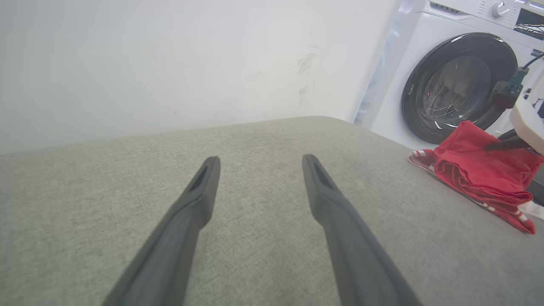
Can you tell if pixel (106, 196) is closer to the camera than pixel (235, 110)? yes
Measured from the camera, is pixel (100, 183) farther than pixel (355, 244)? yes
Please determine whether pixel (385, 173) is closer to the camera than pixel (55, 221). no
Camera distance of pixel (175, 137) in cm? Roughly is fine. 29
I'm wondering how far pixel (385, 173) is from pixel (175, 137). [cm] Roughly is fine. 31
